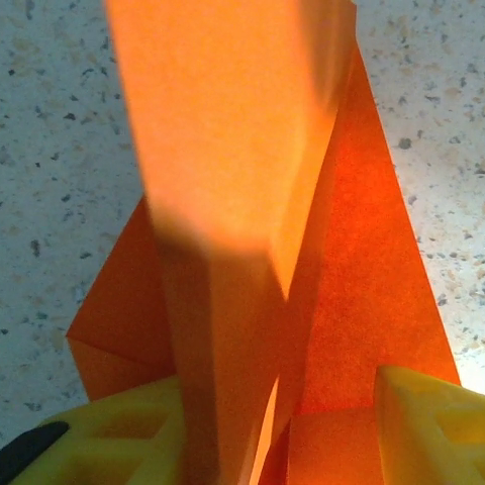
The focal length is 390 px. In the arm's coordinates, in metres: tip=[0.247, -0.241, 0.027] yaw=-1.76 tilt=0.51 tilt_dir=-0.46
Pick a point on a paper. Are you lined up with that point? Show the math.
Paper: at (369, 253)
Where the gripper would land: (296, 367)
Gap right in the image ≈ 0.020 m
Gap up in the image ≈ 0.031 m
Image right, in the arm's axes = (cos(yaw), sin(yaw)) = (cos(-1.76), sin(-1.76)) = (-0.188, -0.982)
Image up, in the arm's axes = (-sin(yaw), cos(yaw)) = (0.982, -0.188)
Move = gap right · image right + gap up · image up = 0.020 · (-0.188, -0.982) + 0.031 · (0.982, -0.188) = (0.027, -0.025) m
Target = tip + move = (0.247, -0.241) + (0.027, -0.025) = (0.274, -0.266) m
Length of the move = √(0.027² + (-0.025)²) = 0.037 m
Lined up (within 0.02 m)? 0.037 ≥ 0.02, so no
